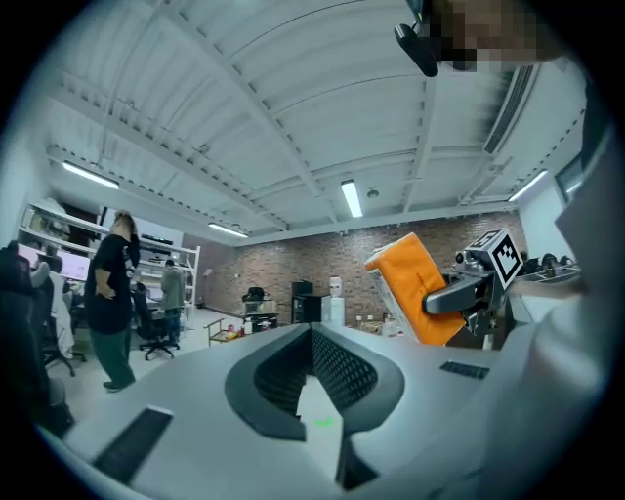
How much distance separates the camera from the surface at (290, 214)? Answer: About 18 ft.
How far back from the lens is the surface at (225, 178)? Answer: About 11 ft.
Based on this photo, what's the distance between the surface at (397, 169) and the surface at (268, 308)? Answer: About 15 ft.
